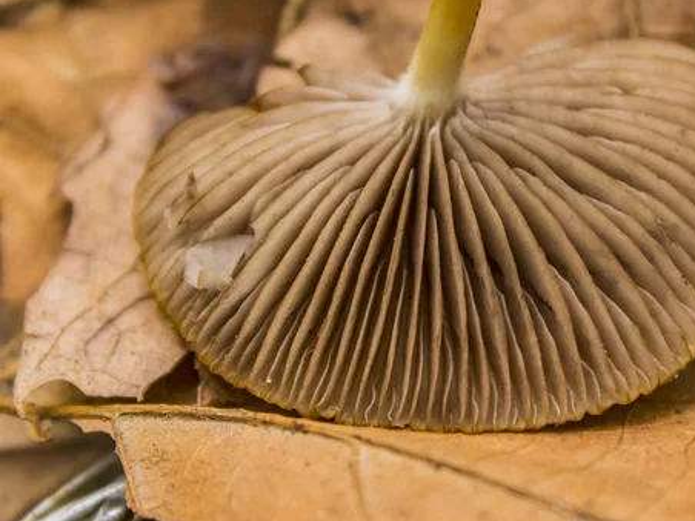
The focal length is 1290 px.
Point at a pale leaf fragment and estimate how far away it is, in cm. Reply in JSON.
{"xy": [103, 272], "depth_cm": 9.7}
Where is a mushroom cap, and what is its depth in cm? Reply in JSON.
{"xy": [463, 238], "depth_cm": 9.0}
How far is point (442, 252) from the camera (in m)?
0.090
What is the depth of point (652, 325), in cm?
9.0
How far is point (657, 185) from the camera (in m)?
0.092
